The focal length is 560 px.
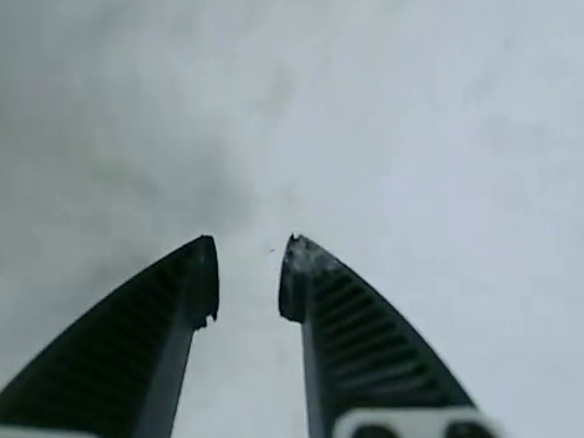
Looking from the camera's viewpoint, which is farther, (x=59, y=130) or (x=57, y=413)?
(x=59, y=130)

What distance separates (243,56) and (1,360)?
0.337 ft

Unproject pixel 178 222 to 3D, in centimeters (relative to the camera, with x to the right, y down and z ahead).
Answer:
(-3.1, 0.1, 15.3)

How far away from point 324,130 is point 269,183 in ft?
0.073

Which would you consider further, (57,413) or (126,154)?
(126,154)

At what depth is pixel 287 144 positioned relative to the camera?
0.159 m

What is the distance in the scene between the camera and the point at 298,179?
0.162 meters

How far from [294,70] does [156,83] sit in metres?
0.039

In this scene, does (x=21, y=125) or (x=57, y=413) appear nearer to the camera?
(x=57, y=413)

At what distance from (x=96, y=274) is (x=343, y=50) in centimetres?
9.3

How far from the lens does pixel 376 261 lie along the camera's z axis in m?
0.173

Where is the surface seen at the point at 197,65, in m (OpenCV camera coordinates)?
(-0.025, -0.041, 0.149)

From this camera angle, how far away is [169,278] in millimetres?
120

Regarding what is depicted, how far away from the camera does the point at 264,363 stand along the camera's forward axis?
0.167 meters

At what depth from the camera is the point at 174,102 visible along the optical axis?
0.148 m

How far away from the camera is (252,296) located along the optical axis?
0.163 metres

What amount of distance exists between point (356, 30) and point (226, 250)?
0.073 metres

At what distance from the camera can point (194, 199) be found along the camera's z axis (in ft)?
0.504

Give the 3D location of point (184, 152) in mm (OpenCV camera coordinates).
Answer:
(-29, -18, 151)

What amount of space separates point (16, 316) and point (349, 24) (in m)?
0.121

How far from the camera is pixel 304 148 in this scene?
16.1 cm
